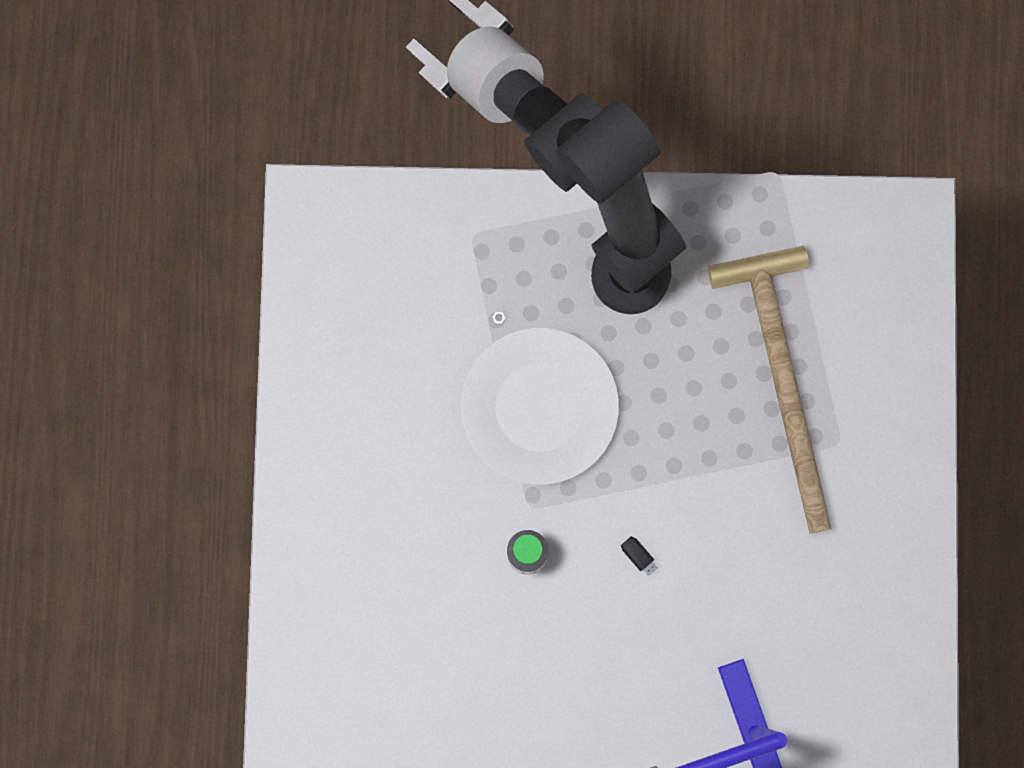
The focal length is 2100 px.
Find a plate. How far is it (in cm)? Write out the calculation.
Pixel: (539, 406)
Edges: (461, 406), (618, 406)
Span in the image = 618 - 461 = 157 px
Physical span ≈ 17.4 cm
Depth = focal length * physical span / span in the image = 2100 * 17.4 / 157 = 232.7 cm
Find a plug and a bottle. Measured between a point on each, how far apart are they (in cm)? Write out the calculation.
Plug: pixel (638, 555), depth ≈ 231.5 cm
Bottle: pixel (527, 552), depth ≈ 221.4 cm
Offset in the image plane ≈ 12.4 cm
Depth offset = 231.5 - 221.4 = 10.1 cm
Straight-line distance = sqrt(offset in the image plane^2 + depth offset^2) = sqrt(12.4^2 + 10.1^2) = 16.0 cm
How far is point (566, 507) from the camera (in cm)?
233.3
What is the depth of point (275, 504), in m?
2.335
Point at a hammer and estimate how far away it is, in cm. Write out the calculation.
Pixel: (781, 365)
Edges: (756, 256), (815, 532)
Span in the image = sqrt((815 - 756)^2 + (532 - 256)^2) = 282 px
Physical span ≈ 31.3 cm
Depth = focal length * physical span / span in the image = 2100 * 31.3 / 282 = 233.1 cm
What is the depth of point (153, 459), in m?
3.127
